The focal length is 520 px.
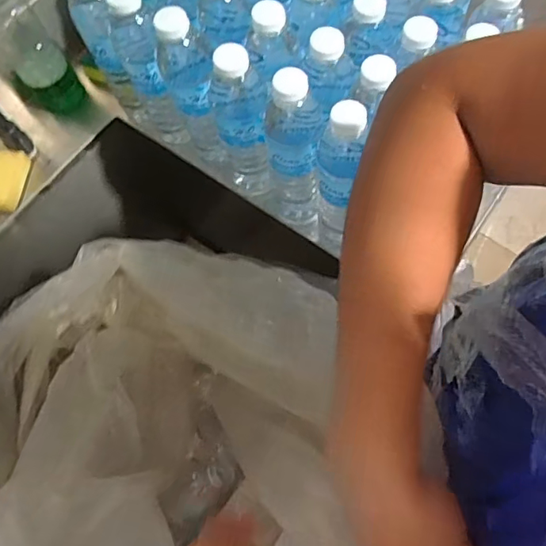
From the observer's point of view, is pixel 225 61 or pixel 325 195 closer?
pixel 225 61

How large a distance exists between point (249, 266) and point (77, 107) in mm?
394

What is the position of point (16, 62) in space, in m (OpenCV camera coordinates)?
(-0.307, -0.255, 0.658)

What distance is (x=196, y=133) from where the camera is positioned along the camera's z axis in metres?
0.632

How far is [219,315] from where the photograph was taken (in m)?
0.533

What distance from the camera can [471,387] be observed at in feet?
1.213

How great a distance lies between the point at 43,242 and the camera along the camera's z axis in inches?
28.45

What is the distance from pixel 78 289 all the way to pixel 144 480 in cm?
22.5

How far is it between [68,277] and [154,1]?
31.5cm

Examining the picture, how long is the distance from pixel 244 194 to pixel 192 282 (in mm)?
154

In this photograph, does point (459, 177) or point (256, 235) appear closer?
point (459, 177)

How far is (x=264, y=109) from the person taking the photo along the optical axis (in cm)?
50.9

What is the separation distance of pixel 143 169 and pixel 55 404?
1.711ft

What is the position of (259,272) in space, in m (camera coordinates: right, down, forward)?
(-0.012, -0.001, 0.511)

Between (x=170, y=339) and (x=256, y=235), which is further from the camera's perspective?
(x=256, y=235)

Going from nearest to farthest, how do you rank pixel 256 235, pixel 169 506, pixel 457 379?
pixel 457 379, pixel 169 506, pixel 256 235

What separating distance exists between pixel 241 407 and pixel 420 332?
0.284 m

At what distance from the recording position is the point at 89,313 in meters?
0.623

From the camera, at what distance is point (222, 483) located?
1.708 ft

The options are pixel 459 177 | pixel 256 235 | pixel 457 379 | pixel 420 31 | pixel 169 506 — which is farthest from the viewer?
pixel 256 235

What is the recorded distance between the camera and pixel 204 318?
1.774ft

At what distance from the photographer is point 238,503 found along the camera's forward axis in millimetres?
520

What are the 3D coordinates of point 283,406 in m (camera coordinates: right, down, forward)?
(0.011, 0.126, 0.492)
